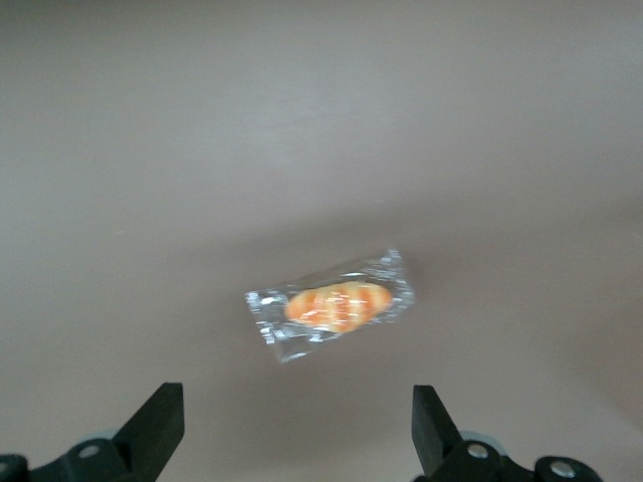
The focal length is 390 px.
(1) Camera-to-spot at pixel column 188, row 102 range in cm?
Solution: 46 centimeters
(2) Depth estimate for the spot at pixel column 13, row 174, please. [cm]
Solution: 47 centimeters
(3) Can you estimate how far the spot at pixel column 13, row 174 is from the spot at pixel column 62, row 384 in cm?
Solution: 28 centimeters
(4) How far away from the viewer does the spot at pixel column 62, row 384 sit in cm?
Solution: 53 centimeters
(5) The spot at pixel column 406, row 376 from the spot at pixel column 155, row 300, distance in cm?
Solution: 35 centimeters
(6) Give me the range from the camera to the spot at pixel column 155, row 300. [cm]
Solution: 51 centimeters
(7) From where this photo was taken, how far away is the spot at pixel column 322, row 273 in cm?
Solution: 50 centimeters
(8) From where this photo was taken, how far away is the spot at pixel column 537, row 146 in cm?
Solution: 48 centimeters
